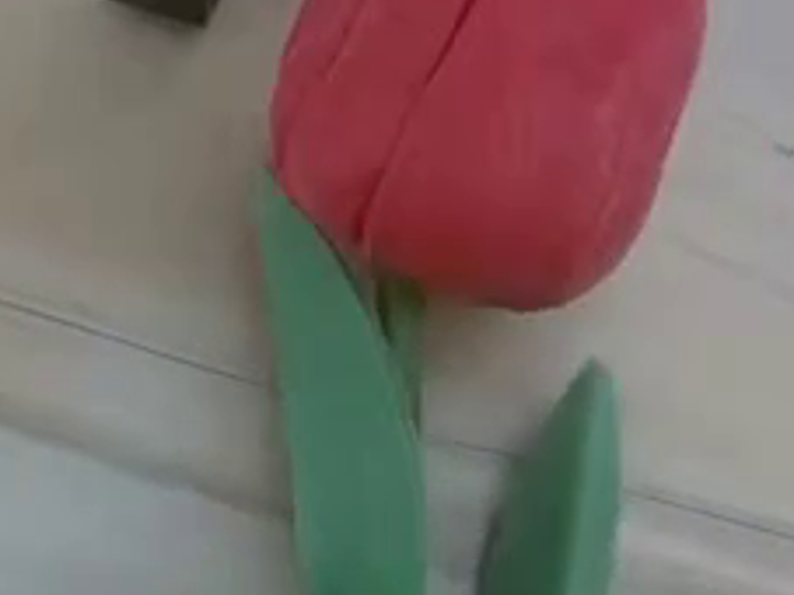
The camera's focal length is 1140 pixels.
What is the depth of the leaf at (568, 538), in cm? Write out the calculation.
Actual size: about 1.1 cm
Edges: (496, 528), (613, 545)
Apparent size = sqrt((613 - 496)^2 + (545 - 528)^2) = 118 px
Depth = focal length * actual size / apparent size = 1140 * 1.1 / 118 = 10.6 cm
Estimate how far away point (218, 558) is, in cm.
10.3
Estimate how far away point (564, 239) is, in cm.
8.9
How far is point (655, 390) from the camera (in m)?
0.110
